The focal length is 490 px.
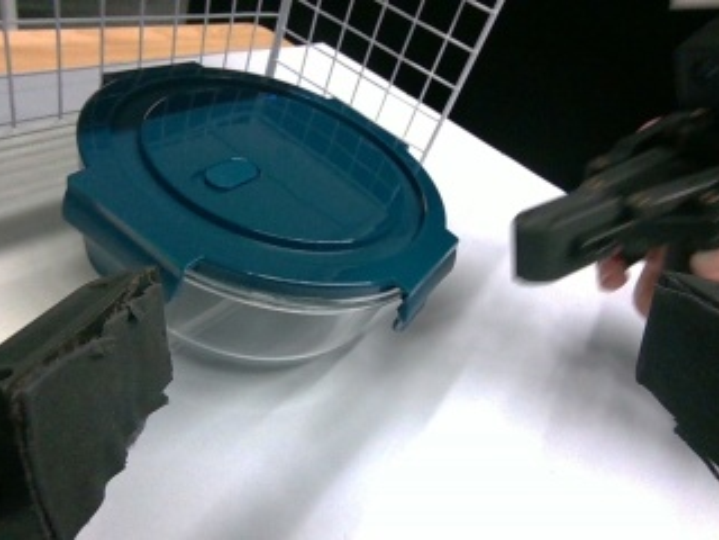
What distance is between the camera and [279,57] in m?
0.51

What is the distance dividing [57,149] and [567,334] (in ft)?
1.06

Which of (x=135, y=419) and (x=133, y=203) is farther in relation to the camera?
(x=133, y=203)

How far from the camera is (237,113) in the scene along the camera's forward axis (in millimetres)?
227

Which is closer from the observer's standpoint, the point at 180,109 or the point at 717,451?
the point at 717,451

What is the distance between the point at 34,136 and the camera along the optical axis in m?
0.25

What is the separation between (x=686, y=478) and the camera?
10.46 inches

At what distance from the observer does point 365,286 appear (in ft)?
0.57

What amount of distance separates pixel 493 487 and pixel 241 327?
0.441 ft

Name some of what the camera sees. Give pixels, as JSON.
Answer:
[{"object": "container", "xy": [252, 214]}]

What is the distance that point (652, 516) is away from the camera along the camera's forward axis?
0.24 m

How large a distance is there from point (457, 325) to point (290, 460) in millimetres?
137

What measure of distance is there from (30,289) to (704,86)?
281mm

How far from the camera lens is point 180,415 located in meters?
0.19

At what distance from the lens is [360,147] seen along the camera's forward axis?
238mm

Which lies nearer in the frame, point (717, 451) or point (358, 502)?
point (717, 451)

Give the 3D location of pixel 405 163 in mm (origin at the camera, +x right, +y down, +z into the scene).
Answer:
(22, -52, 236)

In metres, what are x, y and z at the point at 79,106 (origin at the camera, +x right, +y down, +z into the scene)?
(-0.167, -0.097, 0.287)
